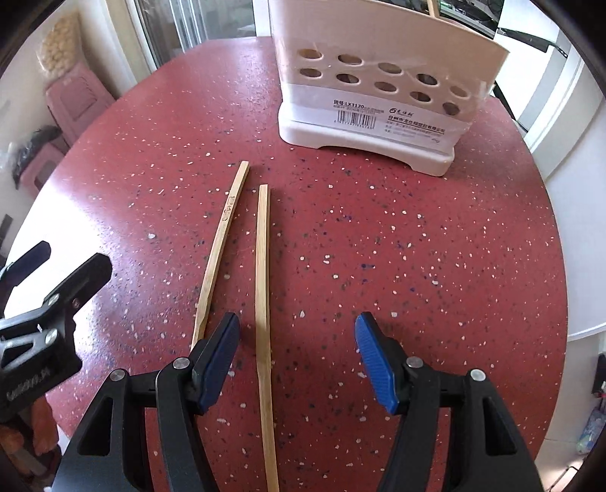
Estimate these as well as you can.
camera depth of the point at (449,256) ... 13.7 cm.
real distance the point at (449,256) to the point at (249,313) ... 13.7 cm.
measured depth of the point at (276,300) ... 13.0 cm.
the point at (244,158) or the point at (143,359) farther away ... The point at (244,158).
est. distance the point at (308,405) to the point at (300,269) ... 7.8 cm.
